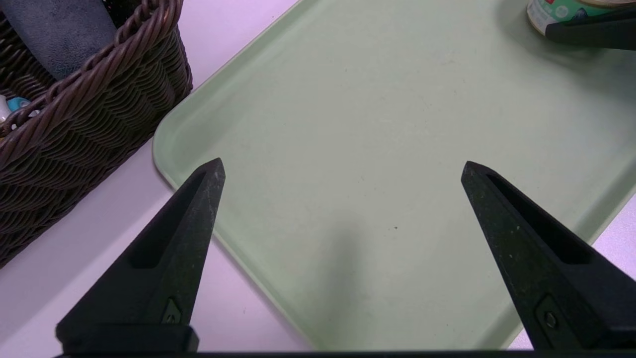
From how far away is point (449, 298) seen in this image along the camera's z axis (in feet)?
0.642

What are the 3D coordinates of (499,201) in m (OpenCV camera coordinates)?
(0.054, 0.006, 0.095)

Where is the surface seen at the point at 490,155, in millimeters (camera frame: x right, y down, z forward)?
(119, -17, 219)

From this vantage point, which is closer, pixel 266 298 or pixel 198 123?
pixel 266 298

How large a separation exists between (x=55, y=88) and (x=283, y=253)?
0.155m

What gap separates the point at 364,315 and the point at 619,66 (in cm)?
25.1

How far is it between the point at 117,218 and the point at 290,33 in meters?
0.204

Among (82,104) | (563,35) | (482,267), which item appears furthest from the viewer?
(563,35)

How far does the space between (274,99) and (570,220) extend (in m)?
0.221

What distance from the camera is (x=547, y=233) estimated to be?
3.32 inches

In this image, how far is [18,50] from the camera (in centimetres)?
27.1

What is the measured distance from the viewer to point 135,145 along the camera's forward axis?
9.91 inches

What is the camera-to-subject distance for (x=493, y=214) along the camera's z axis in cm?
9.9

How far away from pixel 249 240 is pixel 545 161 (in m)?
0.208

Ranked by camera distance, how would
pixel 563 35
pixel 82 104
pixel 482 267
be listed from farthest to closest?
pixel 563 35, pixel 482 267, pixel 82 104

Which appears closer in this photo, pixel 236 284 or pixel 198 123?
pixel 236 284

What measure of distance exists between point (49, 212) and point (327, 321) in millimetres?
214

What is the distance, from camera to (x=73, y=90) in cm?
15.4

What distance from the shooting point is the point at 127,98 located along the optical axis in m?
0.199

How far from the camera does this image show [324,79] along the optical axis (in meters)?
0.255

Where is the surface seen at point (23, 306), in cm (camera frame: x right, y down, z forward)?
(-21.3, 9.0, 23.0)

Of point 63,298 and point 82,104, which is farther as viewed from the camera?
point 63,298

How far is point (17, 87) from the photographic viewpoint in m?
0.273
